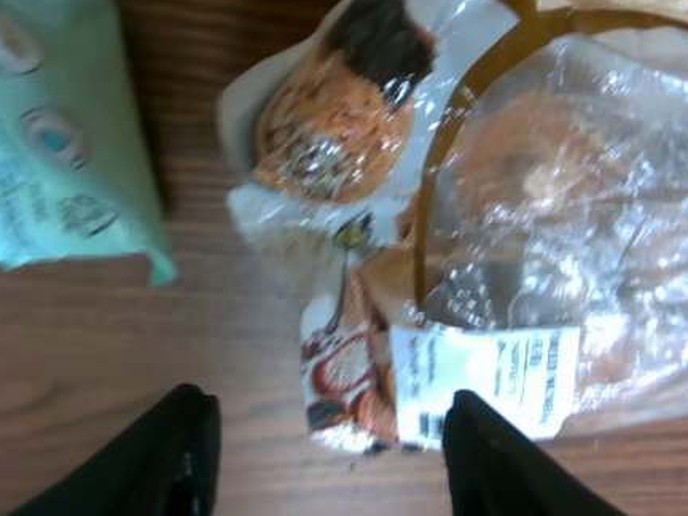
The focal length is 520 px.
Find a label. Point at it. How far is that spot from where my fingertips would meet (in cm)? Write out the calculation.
Where the fingertips would meet: at (321, 414), depth ≈ 9.5 cm
Label: at (492, 381), depth ≈ 11.4 cm
Ahead = object depth − fingertip depth = 11.4 − 9.5 = 1.9 cm
Right of the fingertips ≈ 3.8 cm
Down from the fingertips ≈ -0.1 cm
Distance = √(ahead² + right² + down²) = √(1.9² + 3.8² + (-0.1)²) = 4.2 cm
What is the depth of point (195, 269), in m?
0.141
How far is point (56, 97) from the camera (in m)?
0.092
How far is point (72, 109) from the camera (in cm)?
9.4
